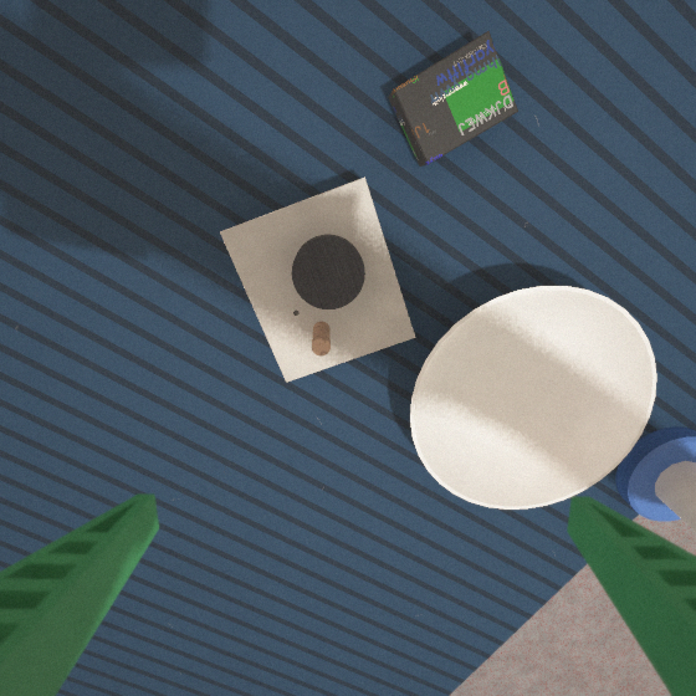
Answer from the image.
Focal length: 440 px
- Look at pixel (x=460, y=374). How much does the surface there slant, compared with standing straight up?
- about 83°
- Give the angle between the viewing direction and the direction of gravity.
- about 20°
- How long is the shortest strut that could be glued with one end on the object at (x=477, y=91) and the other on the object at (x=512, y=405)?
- about 9.8 cm
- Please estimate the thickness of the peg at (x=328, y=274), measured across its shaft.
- about 4.8 cm
